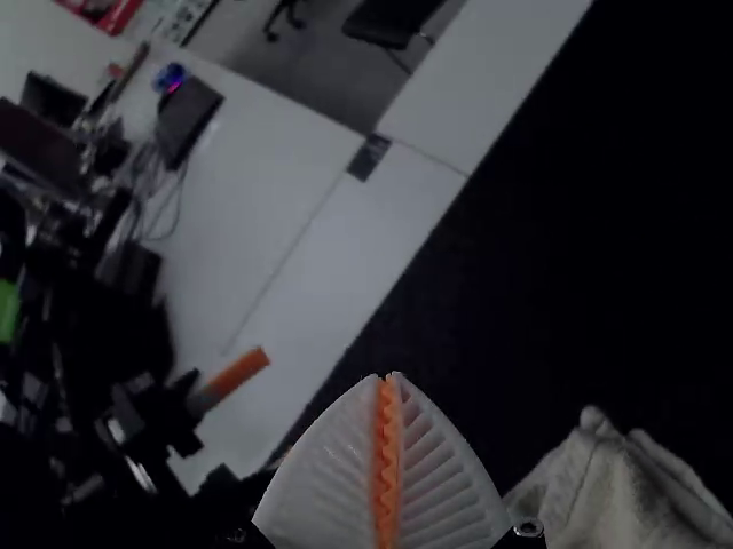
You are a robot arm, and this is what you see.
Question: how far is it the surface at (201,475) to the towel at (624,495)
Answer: 0.461 metres.

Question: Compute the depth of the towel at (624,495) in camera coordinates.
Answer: 0.251 metres.

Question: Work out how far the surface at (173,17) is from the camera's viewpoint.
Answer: 4.703 metres.

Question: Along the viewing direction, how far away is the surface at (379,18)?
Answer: 1.397 metres.

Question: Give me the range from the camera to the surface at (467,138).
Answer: 0.498 metres.

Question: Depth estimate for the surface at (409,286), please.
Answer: 0.450 metres.

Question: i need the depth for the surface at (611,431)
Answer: 0.284 metres.

